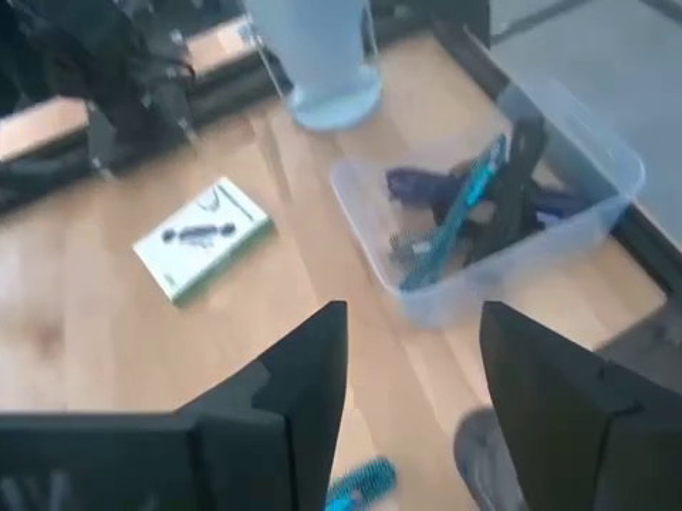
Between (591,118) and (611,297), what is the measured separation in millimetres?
136

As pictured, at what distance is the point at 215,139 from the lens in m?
0.548

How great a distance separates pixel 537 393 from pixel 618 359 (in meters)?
0.291

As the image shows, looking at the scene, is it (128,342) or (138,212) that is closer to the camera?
(128,342)

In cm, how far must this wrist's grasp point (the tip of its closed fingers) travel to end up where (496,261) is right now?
21.1

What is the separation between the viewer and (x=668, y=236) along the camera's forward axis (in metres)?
0.337

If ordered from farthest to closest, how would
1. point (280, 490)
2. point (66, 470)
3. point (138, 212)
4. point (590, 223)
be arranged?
1. point (138, 212)
2. point (590, 223)
3. point (280, 490)
4. point (66, 470)

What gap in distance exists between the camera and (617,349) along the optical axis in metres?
0.314

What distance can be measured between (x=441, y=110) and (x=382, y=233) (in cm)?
16.5

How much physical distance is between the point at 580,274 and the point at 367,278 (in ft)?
0.566

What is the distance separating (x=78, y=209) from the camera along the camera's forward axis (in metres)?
0.541

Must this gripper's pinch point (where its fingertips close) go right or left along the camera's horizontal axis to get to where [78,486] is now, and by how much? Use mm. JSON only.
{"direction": "left", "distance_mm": 37}

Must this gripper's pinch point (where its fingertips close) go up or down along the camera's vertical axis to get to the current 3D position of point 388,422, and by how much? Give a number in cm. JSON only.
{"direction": "down", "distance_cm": 10.2}

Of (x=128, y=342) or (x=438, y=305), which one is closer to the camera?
(x=438, y=305)

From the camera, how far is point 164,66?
1.796 ft

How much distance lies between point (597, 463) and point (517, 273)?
0.984 ft

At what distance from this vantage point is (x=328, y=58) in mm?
449

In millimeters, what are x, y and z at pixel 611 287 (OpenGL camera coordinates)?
(209, -25, -346)

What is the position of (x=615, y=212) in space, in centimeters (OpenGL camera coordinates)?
(19.3, 3.0, -31.4)

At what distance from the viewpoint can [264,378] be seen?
0.070 m

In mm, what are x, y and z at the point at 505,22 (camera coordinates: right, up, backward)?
(629, 893, -1735)

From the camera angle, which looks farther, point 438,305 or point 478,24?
point 478,24

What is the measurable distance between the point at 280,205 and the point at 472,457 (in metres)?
0.307

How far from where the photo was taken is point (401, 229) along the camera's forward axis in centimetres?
41.9

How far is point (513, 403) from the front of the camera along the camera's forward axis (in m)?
0.086

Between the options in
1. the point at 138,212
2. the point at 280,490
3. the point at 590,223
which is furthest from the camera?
the point at 138,212

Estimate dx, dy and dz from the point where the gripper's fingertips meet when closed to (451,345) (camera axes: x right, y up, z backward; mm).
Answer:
(69, -51, -245)
